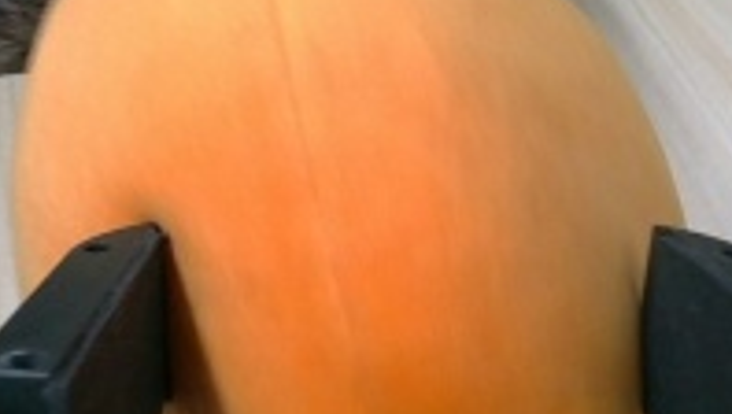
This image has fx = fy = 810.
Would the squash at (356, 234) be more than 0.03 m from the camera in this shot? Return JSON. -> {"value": true}
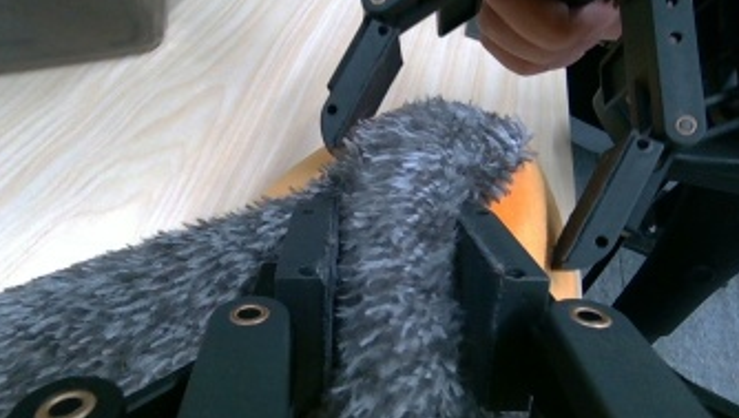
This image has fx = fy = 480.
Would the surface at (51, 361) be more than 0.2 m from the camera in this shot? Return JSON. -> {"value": false}
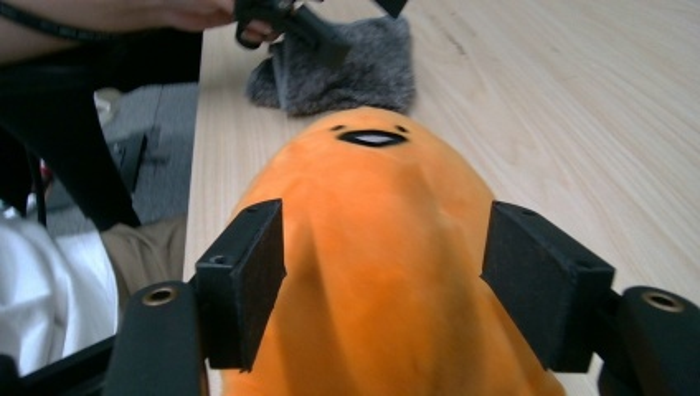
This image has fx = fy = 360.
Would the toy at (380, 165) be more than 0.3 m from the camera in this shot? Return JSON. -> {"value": false}
